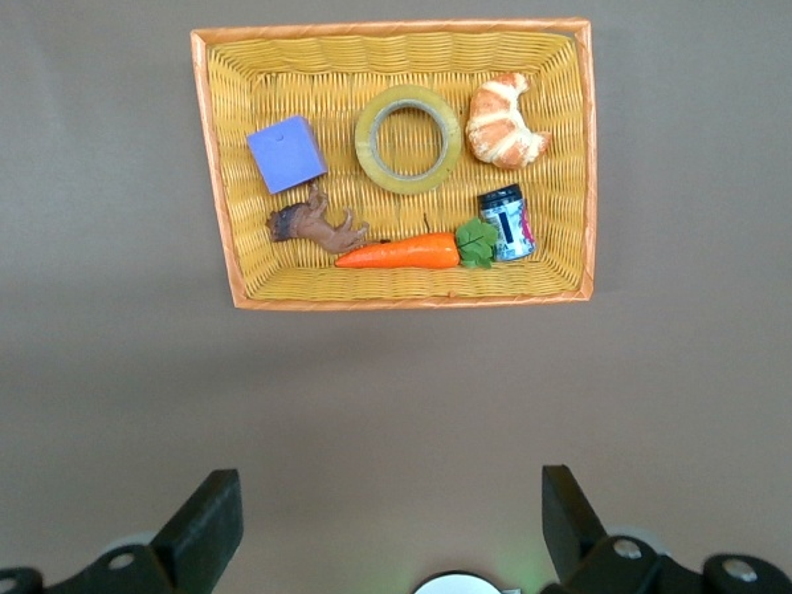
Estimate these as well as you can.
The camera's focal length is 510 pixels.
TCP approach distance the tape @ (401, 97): 15.5 inches
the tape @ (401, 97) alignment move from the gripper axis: left by 0.4 inches, up by 8.4 inches
